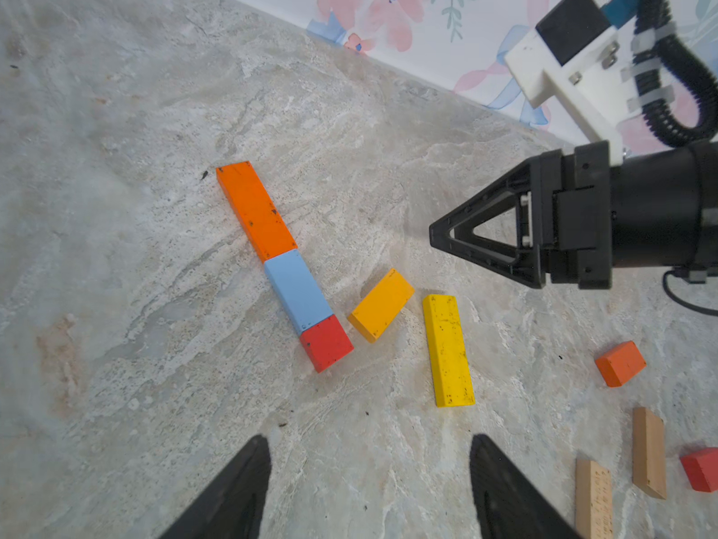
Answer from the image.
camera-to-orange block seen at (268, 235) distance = 244 millimetres.
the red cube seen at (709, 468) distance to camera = 318 millimetres.
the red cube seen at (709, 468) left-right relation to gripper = Right.
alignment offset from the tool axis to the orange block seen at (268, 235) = 83 millimetres to the left, 5 millimetres up.
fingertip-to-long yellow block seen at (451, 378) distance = 172 millimetres.
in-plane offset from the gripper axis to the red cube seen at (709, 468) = 357 millimetres to the right, 225 millimetres down.
